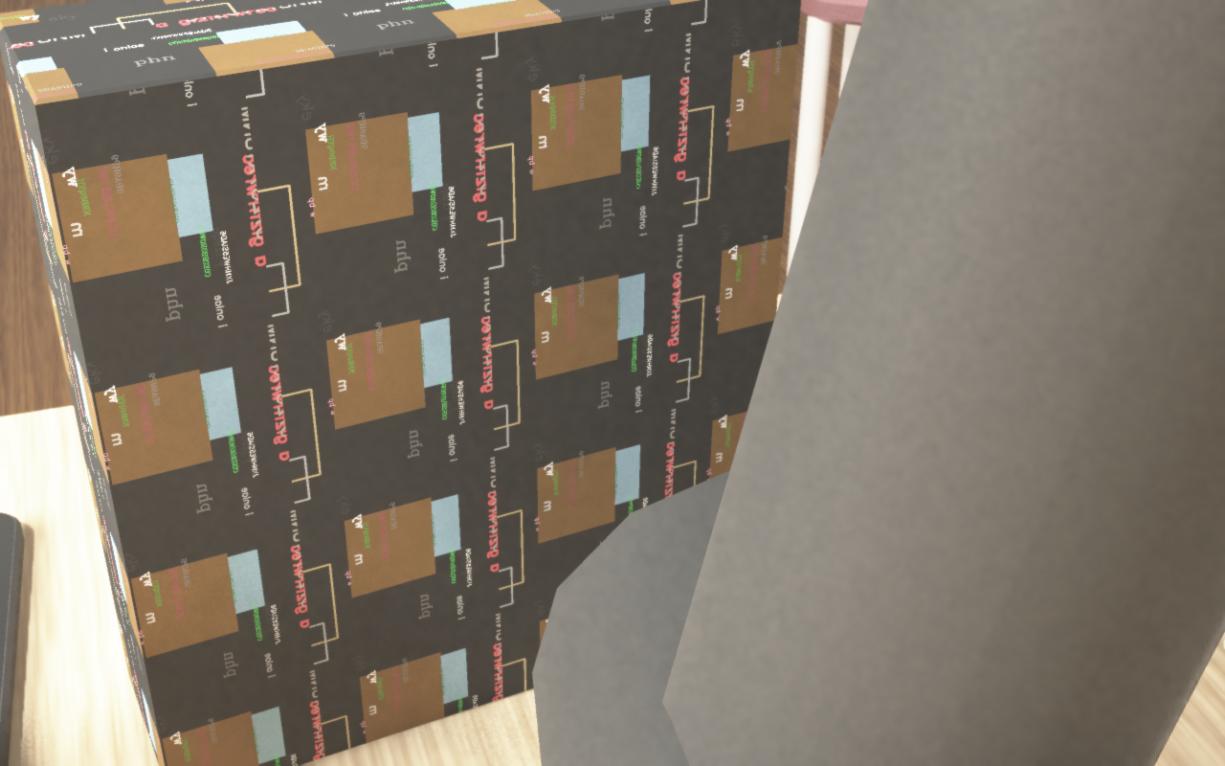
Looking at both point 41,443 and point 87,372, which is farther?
point 41,443

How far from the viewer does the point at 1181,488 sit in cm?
19.9

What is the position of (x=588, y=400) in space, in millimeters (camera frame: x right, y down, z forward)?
(-6, 5, 419)

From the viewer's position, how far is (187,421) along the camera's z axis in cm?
36.7

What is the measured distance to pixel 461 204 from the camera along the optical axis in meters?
0.371

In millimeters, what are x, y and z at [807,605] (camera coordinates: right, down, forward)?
(28, 32, 226)

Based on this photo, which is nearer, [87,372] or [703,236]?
[87,372]

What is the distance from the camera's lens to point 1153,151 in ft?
0.581

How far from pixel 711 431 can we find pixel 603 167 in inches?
3.70

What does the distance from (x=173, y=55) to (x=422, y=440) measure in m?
0.115

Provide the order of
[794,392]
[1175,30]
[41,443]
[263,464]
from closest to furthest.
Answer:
[1175,30], [794,392], [263,464], [41,443]

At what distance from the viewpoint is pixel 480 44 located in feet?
1.159

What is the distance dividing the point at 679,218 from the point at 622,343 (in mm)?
36

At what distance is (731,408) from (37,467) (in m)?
0.260

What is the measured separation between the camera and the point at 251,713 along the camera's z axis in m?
0.420

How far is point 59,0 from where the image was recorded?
3.028m

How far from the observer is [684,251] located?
408 millimetres

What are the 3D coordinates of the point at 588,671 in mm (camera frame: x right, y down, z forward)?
(-5, 53, 294)

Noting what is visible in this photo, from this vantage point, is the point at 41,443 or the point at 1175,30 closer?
the point at 1175,30

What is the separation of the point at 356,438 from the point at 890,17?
0.223m

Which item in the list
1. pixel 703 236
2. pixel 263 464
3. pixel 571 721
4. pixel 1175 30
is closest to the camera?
pixel 1175 30

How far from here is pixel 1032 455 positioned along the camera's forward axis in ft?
0.650

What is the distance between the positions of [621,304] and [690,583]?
5.20 inches
